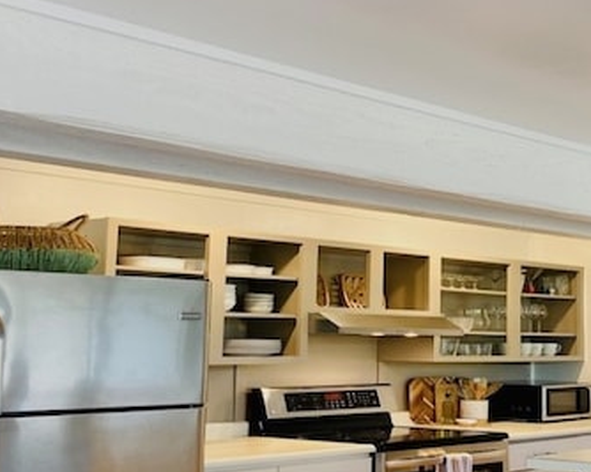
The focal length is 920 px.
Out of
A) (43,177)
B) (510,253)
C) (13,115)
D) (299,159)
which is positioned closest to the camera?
(13,115)

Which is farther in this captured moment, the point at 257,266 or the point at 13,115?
the point at 257,266

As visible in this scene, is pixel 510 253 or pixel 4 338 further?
pixel 510 253

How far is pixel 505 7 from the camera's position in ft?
7.02

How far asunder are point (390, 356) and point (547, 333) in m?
1.45

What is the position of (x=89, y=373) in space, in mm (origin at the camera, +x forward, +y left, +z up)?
(3414, 748, -505)

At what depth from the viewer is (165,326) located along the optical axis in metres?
3.62

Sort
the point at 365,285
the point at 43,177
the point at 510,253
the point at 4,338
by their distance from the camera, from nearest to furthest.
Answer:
the point at 4,338 < the point at 43,177 < the point at 365,285 < the point at 510,253

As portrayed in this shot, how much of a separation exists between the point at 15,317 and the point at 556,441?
361cm

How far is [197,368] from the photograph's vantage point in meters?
3.69

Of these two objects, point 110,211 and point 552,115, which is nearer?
point 552,115

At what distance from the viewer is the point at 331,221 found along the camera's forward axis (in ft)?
17.7

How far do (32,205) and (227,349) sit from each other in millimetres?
1159

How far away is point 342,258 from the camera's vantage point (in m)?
5.50

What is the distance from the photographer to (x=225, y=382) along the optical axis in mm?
4902

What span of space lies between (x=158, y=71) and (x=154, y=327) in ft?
4.59

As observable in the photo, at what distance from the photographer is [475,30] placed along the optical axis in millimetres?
2311

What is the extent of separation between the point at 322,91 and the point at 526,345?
13.0 ft

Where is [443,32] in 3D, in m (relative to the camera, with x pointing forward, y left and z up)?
(2.33, -0.38, 0.52)

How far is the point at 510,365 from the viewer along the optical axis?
6.54 metres

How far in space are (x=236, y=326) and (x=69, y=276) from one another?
67.1 inches

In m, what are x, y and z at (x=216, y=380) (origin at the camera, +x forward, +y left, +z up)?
(4.86, 0.41, -0.77)

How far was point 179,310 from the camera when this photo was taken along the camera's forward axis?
3.67 metres
